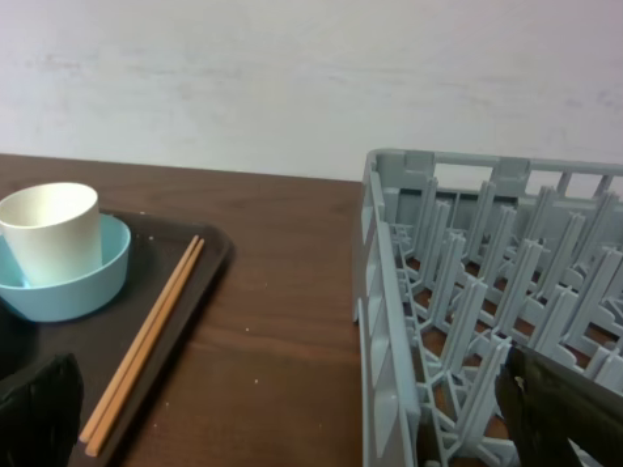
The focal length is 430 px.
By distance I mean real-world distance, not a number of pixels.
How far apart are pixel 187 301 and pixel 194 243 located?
0.087 m

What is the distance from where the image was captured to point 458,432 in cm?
25.3

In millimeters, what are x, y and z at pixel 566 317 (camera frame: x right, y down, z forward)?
(177, 58, 308)

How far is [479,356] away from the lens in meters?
0.327

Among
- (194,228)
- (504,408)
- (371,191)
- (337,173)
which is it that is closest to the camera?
(504,408)

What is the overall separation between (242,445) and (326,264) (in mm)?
210

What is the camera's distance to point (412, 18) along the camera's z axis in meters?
0.514

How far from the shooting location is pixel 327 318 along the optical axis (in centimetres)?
36.7

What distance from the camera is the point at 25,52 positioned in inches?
22.15

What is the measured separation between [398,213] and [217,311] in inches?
8.90

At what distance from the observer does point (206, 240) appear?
0.456 m

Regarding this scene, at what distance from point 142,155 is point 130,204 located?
138 mm

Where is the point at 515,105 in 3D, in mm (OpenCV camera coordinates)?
(257, -163, 552)

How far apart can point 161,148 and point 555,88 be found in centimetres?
53.2

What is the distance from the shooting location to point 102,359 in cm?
30.4

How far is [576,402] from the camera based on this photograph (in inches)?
2.83

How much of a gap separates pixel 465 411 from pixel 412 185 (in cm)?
25.7

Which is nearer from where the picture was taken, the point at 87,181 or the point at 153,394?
the point at 153,394

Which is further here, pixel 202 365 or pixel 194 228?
pixel 194 228

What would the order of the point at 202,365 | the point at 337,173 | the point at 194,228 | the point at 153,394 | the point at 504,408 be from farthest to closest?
the point at 337,173, the point at 194,228, the point at 202,365, the point at 153,394, the point at 504,408

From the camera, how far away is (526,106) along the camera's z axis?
552 mm

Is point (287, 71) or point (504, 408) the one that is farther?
point (287, 71)

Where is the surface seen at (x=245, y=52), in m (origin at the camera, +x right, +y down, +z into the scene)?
(-0.087, -0.235, 0.545)
